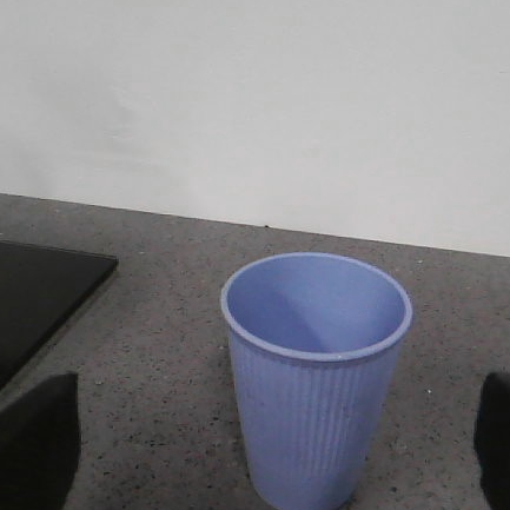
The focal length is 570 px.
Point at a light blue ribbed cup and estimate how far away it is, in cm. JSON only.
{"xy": [312, 378], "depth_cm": 22.0}
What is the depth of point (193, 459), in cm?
30.5
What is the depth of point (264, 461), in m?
0.26
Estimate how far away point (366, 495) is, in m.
0.29
